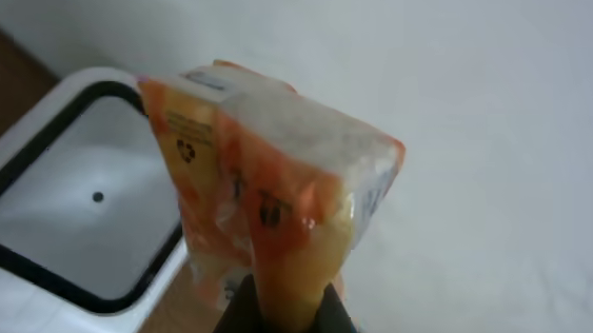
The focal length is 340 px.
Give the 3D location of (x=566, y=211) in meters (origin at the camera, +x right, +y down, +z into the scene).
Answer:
(0.149, 0.025, 0.195)

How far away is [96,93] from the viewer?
0.480 ft

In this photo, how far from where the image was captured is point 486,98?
6.41 inches

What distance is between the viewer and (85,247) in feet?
0.45

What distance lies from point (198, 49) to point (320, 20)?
69 millimetres

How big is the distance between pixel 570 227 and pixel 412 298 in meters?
0.14

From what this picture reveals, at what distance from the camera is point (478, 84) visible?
0.16 m

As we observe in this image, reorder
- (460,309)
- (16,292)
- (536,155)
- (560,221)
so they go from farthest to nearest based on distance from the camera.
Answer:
1. (460,309)
2. (560,221)
3. (536,155)
4. (16,292)

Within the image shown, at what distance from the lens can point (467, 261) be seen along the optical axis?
0.25 m

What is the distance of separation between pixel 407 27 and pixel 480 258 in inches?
6.82

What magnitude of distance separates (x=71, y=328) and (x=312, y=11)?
6.58 inches

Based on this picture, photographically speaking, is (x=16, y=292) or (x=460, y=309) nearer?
(x=16, y=292)

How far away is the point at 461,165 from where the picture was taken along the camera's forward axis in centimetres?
19.2

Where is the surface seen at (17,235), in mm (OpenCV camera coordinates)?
(-107, 26, 124)

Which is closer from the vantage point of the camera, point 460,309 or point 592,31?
point 592,31

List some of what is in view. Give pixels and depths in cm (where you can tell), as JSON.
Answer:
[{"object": "white box-shaped barcode scanner", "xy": [63, 222], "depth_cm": 13.4}, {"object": "crinkled orange-and-white plastic snack packet", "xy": [263, 180]}]

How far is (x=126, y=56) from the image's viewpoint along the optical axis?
19.7cm

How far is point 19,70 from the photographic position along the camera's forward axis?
0.669 feet
